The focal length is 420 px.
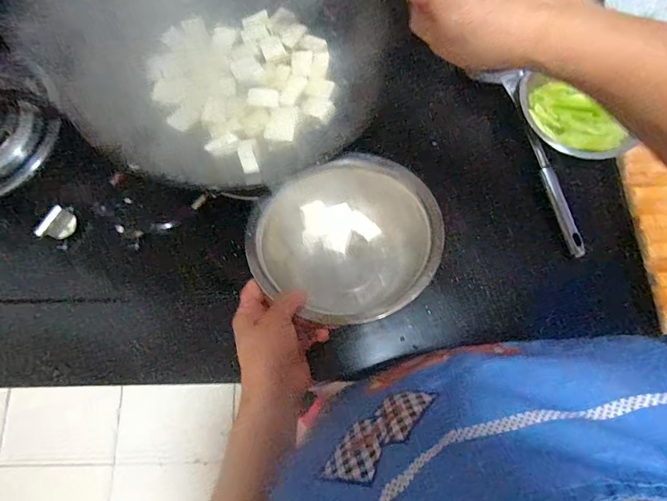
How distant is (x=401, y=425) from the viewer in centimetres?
23.5

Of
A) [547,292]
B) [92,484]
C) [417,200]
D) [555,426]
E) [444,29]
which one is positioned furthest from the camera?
[92,484]

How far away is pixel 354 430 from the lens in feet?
0.87

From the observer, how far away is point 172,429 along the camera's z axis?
4.335 ft

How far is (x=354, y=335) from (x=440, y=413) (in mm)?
286

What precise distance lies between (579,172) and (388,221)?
269 mm

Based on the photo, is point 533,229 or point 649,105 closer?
point 649,105

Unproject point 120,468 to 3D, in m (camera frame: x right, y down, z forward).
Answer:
(-0.624, 0.638, 1.222)

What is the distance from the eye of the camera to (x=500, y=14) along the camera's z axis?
260 millimetres

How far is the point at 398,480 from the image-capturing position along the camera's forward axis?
20.6 centimetres

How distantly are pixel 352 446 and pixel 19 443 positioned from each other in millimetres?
1539

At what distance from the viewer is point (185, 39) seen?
51.9cm

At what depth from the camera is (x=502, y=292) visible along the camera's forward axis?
1.777 ft

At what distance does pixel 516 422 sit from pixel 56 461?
5.533ft

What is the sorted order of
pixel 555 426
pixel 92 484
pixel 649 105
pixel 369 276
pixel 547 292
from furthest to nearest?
pixel 92 484, pixel 547 292, pixel 369 276, pixel 649 105, pixel 555 426

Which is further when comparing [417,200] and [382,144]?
[382,144]

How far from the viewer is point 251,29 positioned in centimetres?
51.7

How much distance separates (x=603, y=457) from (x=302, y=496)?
0.15 metres

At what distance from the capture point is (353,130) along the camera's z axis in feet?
1.60

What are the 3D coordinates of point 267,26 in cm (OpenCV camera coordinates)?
(-8.2, -27.8, 51.8)

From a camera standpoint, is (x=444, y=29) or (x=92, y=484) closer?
(x=444, y=29)

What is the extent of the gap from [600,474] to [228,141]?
17.26 inches

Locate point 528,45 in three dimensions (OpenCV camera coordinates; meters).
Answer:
(0.121, -0.127, 0.260)
